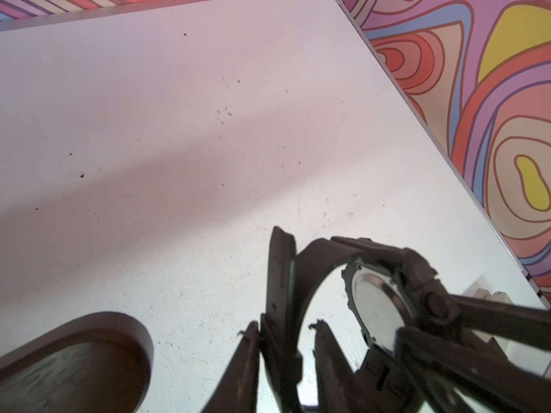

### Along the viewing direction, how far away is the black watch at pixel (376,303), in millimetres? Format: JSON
{"result_mm": 102}

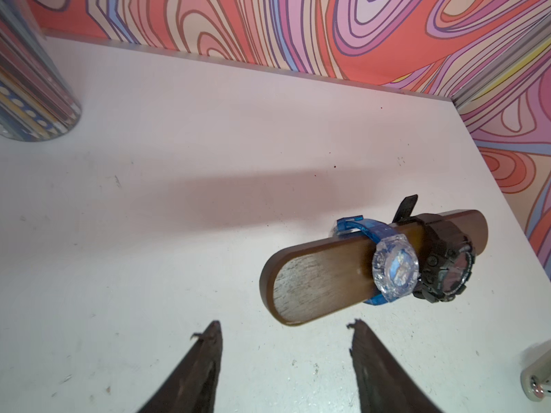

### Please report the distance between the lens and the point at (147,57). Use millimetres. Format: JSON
{"result_mm": 362}

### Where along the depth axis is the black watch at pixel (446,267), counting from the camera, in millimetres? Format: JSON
{"result_mm": 178}

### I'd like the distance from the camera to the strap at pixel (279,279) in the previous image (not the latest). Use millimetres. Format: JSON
{"result_mm": 83}

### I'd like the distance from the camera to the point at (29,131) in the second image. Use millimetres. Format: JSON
{"result_mm": 256}

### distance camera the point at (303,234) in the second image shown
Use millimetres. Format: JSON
{"result_mm": 338}

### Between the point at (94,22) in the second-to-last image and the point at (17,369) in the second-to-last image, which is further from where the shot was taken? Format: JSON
{"result": "point at (94,22) in the second-to-last image"}

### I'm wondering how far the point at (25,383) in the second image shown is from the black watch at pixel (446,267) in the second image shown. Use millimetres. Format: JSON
{"result_mm": 358}

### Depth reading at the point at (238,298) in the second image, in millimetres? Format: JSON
{"result_mm": 279}

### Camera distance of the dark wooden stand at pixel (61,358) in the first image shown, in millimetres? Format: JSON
{"result_mm": 89}

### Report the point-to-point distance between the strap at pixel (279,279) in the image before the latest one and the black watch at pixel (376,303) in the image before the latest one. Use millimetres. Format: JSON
{"result_mm": 50}

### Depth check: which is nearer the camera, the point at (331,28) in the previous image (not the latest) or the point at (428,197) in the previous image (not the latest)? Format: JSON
{"result": "point at (428,197) in the previous image (not the latest)"}

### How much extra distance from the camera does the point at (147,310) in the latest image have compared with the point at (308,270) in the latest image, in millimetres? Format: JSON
{"result_mm": 98}

